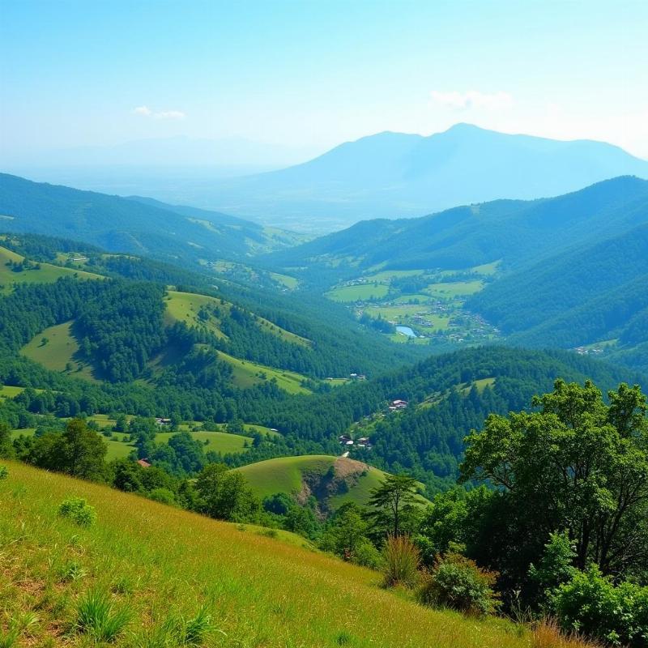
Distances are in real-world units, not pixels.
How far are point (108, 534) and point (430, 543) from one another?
2572cm

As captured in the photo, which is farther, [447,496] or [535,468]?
[447,496]

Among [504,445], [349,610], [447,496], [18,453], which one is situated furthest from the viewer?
[18,453]

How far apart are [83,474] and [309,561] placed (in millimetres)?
40751

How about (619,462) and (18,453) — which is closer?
(619,462)

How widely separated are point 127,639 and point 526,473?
75.0ft

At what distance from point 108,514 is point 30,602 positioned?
7039 millimetres

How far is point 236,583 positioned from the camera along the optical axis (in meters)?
10.1

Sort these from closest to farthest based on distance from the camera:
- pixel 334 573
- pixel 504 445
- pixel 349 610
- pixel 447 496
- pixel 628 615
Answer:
pixel 349 610 < pixel 628 615 < pixel 334 573 < pixel 504 445 < pixel 447 496

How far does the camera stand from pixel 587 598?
46.0 feet

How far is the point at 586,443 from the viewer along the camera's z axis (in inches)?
932

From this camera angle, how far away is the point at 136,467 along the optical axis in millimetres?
64375

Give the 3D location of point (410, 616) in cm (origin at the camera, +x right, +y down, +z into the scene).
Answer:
(215, 727, 1235)

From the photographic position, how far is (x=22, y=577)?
26.1 ft

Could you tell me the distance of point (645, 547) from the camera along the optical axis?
81.7 ft

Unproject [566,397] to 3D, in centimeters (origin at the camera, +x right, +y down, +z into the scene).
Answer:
(1295, 391, 2648)

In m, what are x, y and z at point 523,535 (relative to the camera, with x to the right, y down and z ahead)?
(10.75, 11.41, 26.72)

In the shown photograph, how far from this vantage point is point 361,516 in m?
61.4

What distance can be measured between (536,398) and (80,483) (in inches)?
957

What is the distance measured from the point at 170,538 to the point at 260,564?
2.49 metres

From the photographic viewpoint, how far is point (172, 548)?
38.4ft

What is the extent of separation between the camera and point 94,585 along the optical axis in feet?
26.9

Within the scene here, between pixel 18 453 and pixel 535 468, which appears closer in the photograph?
pixel 535 468
